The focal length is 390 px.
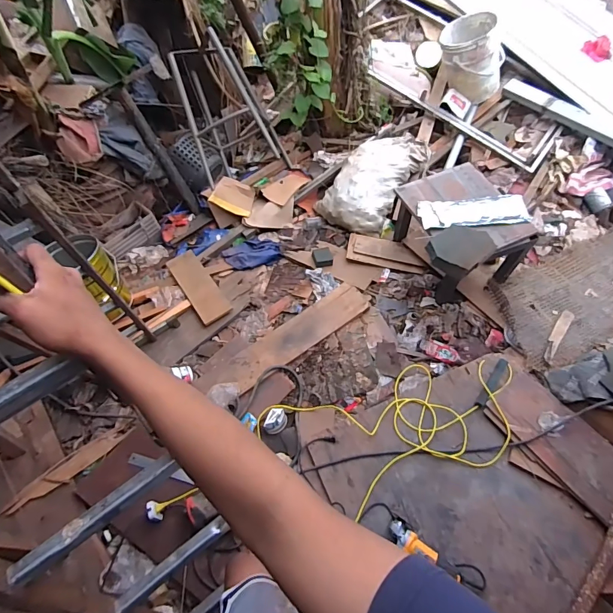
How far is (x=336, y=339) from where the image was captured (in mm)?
1824

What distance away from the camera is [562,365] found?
1.646 meters

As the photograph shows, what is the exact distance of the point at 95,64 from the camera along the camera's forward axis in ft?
6.767

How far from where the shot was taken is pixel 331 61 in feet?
6.706

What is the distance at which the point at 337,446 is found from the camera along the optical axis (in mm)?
1540

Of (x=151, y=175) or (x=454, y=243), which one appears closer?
(x=454, y=243)

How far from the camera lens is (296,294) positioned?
1.972m

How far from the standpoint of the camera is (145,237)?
2.164m

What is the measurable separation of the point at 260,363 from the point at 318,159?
4.230 feet

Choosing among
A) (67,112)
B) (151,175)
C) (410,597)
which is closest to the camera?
(410,597)

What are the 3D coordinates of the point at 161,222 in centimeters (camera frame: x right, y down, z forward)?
(-82.0, -47.1, 225.0)

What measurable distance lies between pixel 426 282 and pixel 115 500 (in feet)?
5.442

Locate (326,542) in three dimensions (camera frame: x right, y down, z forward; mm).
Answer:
(14, 159, 263)

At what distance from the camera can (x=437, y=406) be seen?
5.222 ft

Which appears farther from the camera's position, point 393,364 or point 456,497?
point 393,364

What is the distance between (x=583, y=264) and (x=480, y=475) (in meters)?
1.310

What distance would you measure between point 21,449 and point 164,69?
6.777 ft

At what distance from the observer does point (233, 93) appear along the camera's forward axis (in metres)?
2.409

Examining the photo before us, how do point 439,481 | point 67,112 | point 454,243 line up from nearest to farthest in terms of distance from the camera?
point 439,481 < point 454,243 < point 67,112

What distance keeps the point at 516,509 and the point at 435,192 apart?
51.35 inches

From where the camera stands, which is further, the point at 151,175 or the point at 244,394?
the point at 151,175

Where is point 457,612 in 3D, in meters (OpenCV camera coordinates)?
(0.088, 0.179, 0.226)

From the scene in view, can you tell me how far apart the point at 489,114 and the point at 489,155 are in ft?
0.897
